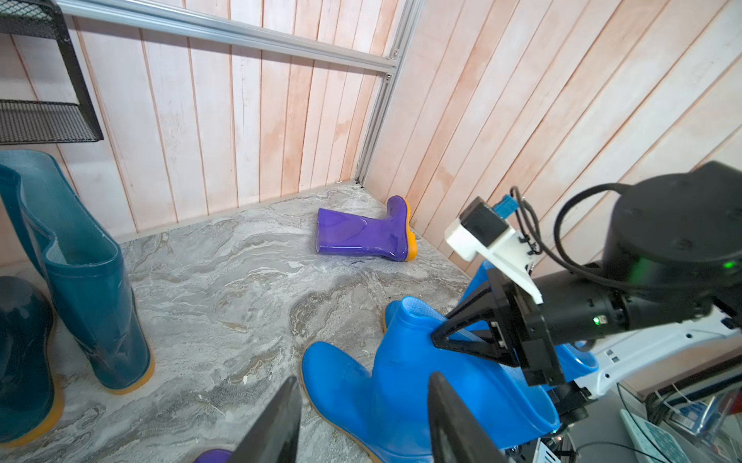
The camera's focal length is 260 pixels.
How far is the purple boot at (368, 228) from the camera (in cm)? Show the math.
Actual size ≈ 25.6 cm
Opposite edges: (318, 228), (410, 228)
Size in the image = 410 − 318 = 92 px
Depth = focal length × actual size / size in the image = 260 × 25.6 / 92 = 72.3 cm
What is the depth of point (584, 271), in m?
0.22
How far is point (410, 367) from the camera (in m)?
0.30
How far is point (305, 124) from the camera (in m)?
0.72
